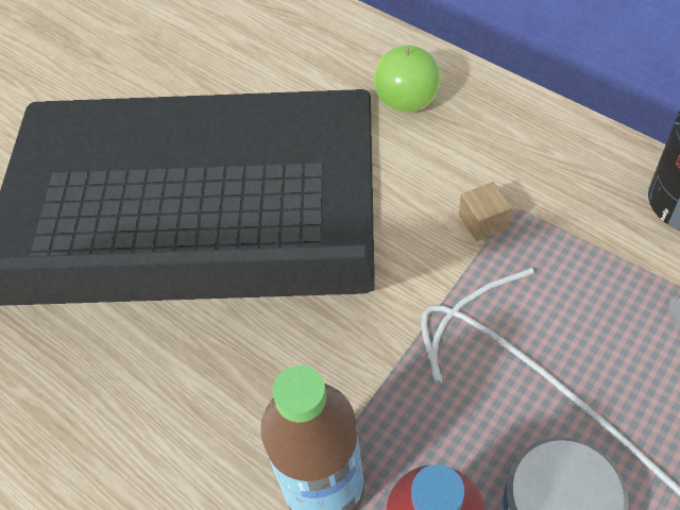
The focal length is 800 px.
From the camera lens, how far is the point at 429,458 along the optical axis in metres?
0.615

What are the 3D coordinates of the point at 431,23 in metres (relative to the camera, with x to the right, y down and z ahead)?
(0.147, -0.370, 1.279)

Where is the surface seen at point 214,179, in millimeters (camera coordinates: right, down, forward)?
(-120, -73, 774)

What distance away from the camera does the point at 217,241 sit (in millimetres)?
733

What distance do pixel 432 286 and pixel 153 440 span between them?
266 mm

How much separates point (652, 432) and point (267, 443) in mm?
311

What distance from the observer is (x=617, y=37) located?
106.1 cm

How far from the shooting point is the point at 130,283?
0.584 metres

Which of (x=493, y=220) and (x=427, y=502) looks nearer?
(x=427, y=502)

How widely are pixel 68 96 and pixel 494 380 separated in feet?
1.788

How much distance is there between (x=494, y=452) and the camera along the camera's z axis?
614mm

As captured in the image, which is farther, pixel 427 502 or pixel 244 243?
pixel 244 243

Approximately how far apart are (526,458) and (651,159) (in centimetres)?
35.1

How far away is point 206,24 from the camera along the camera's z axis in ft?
3.025

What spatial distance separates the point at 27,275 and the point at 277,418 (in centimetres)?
18.9

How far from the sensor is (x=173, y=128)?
817 millimetres

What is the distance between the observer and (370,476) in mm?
611

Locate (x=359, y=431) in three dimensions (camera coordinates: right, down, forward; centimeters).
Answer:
(1.6, 14.0, 63.2)

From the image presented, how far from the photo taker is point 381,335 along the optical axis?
680mm

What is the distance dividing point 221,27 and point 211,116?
152 mm
